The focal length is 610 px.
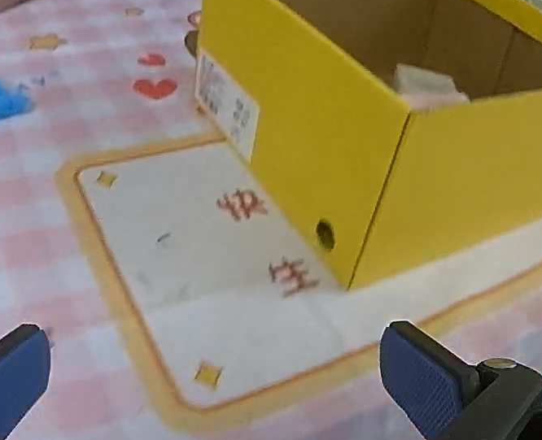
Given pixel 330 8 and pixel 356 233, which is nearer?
pixel 356 233

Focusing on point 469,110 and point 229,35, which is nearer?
point 469,110

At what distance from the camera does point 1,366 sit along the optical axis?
10.8 cm

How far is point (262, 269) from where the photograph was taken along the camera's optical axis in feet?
1.115

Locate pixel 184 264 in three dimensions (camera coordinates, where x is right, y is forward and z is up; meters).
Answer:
(-0.047, 0.332, -0.025)

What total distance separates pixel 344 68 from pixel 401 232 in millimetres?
92

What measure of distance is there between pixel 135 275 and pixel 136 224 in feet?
0.137

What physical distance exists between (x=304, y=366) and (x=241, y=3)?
0.725 feet

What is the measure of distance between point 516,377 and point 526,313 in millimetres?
276

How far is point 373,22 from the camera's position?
49.5 cm

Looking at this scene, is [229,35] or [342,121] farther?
[229,35]

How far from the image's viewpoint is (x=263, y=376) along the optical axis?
286 mm

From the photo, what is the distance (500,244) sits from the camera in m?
0.390

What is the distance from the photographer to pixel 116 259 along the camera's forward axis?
32.7 centimetres

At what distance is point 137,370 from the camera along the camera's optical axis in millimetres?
275

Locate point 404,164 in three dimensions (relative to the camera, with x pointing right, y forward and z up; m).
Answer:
(0.062, 0.279, 0.025)

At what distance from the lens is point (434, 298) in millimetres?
344
